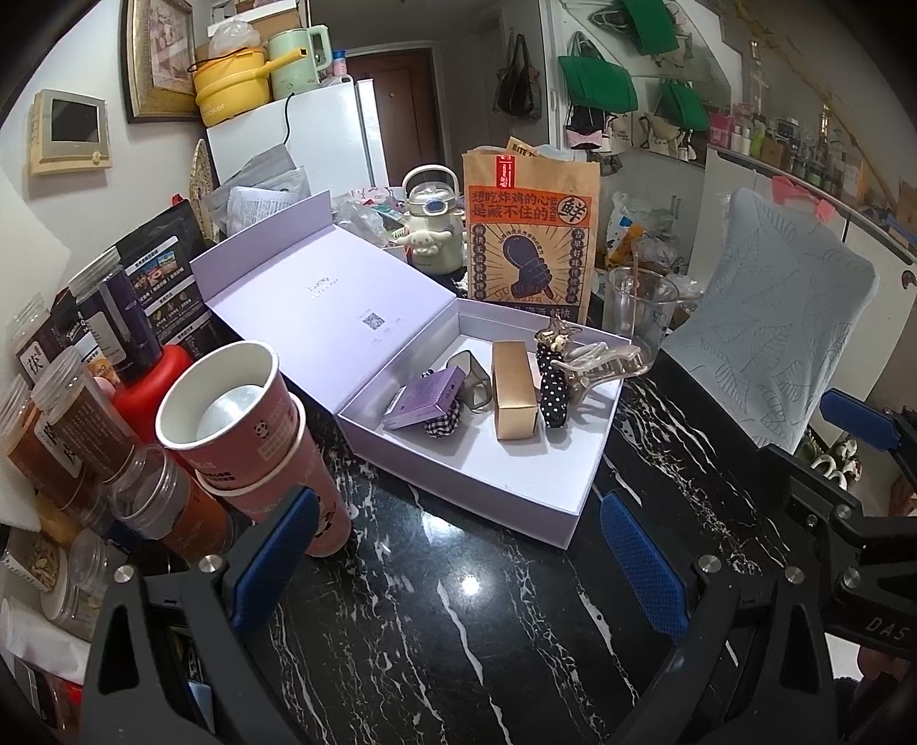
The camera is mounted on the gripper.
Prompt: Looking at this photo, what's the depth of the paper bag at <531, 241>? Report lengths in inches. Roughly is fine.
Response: The camera is 15 inches from the paper bag at <531, 241>.

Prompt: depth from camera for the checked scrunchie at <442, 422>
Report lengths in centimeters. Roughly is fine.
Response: Around 32 centimeters.

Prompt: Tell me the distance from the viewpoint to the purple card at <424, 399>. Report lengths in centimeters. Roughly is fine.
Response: About 31 centimeters from the camera.

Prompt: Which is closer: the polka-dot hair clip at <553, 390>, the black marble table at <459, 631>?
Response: Should be the black marble table.

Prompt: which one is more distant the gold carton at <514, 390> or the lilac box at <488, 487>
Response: Looks like the gold carton.

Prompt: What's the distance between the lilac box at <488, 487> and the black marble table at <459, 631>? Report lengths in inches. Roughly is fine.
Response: Estimated: 4 inches.

